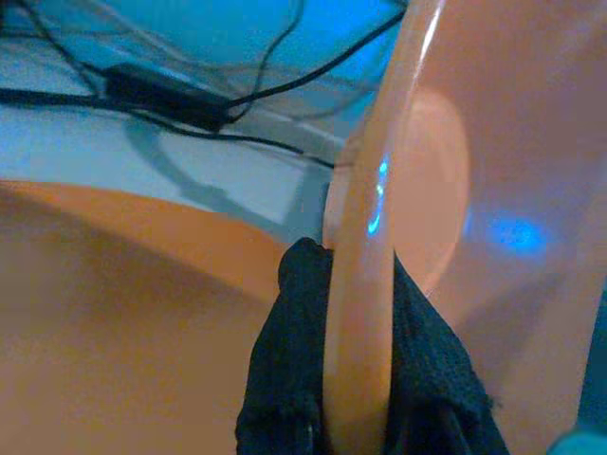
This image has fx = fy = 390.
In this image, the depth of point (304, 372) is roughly 6 cm.
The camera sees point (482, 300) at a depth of 16 cm.
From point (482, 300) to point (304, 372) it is 13 cm.
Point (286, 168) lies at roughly 41 cm from the camera.
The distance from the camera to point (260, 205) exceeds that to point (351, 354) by 28 cm.
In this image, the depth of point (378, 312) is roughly 6 cm.
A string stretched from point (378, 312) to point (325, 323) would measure 1 cm.
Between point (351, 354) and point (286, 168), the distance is 37 cm.
